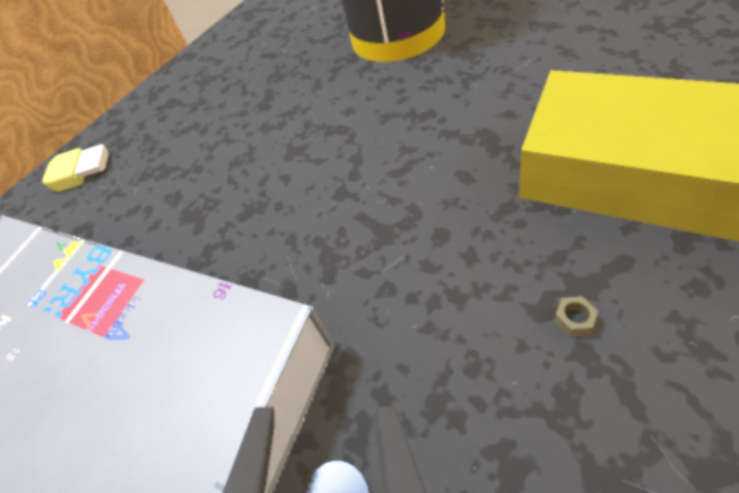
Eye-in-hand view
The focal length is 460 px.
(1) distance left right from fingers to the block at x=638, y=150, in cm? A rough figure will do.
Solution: Seen from the wrist camera, the block at x=638, y=150 is offset from the fingertips by 13 cm to the right.
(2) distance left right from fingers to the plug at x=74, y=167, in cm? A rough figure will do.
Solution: Seen from the wrist camera, the plug at x=74, y=167 is offset from the fingertips by 17 cm to the left.
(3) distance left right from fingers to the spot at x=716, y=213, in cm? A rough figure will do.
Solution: Seen from the wrist camera, the spot at x=716, y=213 is offset from the fingertips by 15 cm to the right.
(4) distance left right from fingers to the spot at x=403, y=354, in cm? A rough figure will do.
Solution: Seen from the wrist camera, the spot at x=403, y=354 is offset from the fingertips by 3 cm to the right.
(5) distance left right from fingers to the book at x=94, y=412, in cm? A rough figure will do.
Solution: Seen from the wrist camera, the book at x=94, y=412 is offset from the fingertips by 8 cm to the left.
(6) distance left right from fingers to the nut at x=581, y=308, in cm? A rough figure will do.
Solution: Seen from the wrist camera, the nut at x=581, y=308 is offset from the fingertips by 10 cm to the right.
